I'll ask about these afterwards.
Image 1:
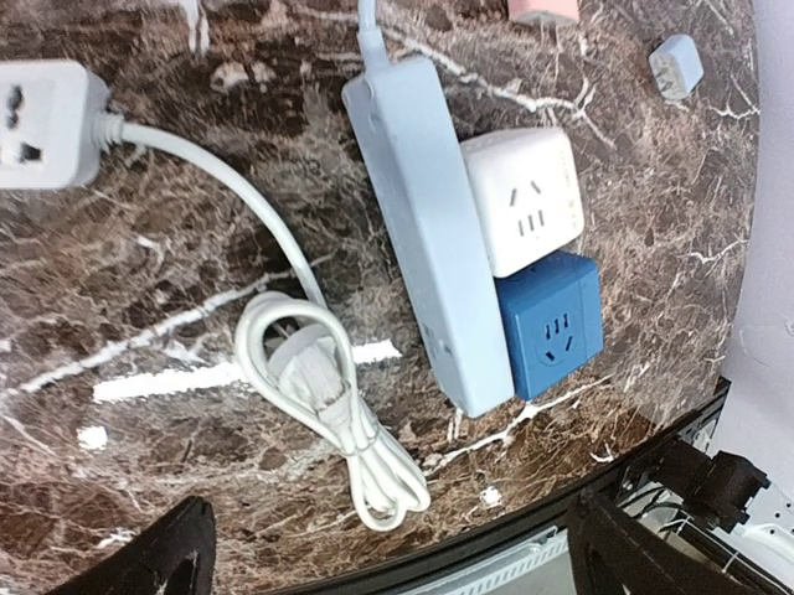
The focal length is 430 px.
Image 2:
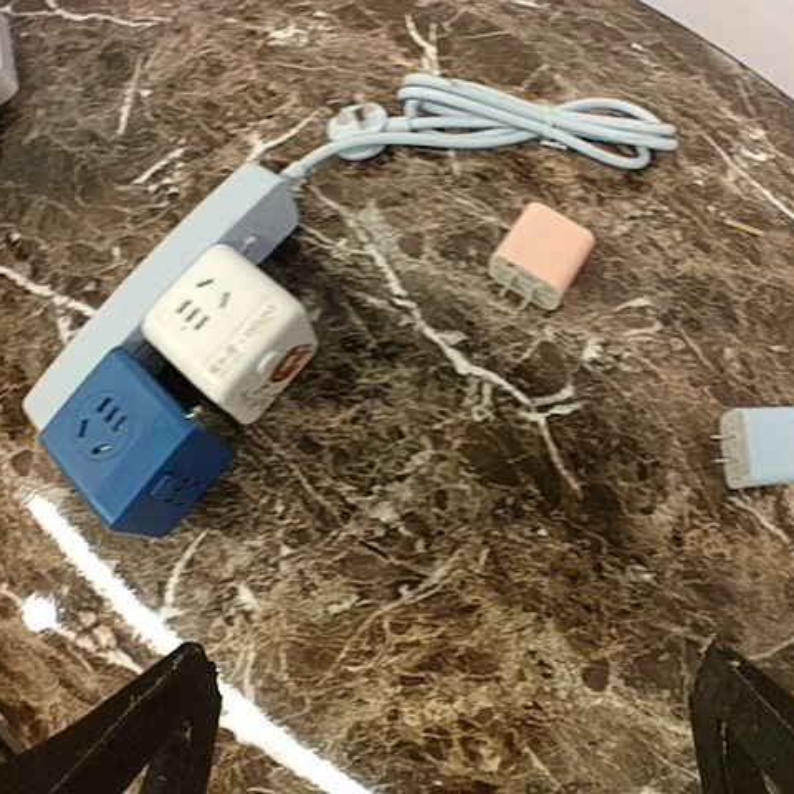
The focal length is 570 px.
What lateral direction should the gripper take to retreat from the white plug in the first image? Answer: left
